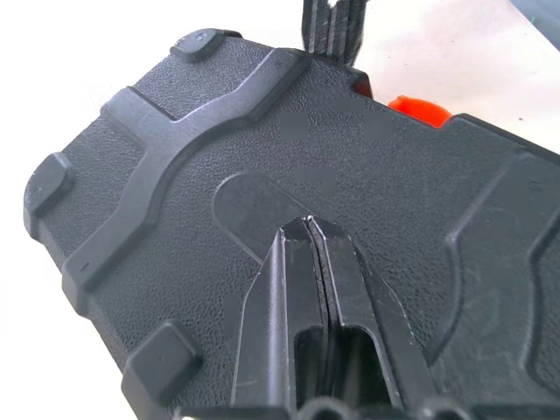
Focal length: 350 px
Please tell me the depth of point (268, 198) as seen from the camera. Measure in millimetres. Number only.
119
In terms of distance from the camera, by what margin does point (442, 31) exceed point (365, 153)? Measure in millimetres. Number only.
89
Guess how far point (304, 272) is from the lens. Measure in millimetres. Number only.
69
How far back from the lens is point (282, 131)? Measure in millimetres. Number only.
132
